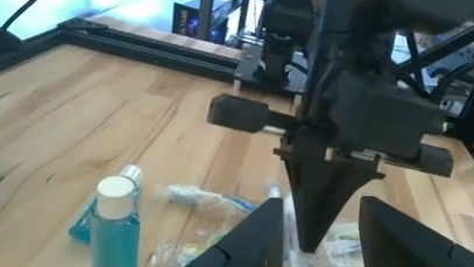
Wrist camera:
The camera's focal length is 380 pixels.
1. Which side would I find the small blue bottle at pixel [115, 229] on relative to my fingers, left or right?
left
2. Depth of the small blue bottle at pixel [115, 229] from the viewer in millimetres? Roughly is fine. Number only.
258
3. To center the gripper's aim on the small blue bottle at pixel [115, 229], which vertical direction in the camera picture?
down
